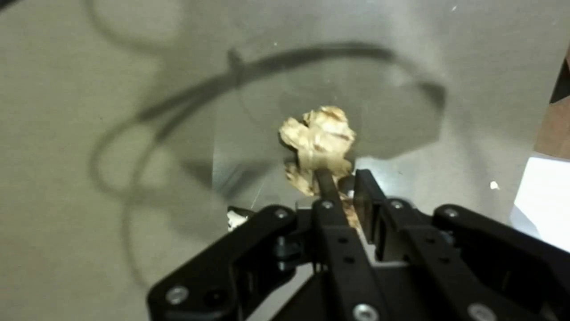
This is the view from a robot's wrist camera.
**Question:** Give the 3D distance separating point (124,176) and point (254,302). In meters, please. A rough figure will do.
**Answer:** approx. 0.14 m

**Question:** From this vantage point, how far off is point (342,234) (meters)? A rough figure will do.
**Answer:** approx. 0.10 m

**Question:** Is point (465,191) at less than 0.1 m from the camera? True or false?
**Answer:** false

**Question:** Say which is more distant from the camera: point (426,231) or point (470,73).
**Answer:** point (470,73)

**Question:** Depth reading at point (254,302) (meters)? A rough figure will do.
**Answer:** approx. 0.11 m

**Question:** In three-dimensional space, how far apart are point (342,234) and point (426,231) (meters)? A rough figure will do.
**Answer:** approx. 0.03 m

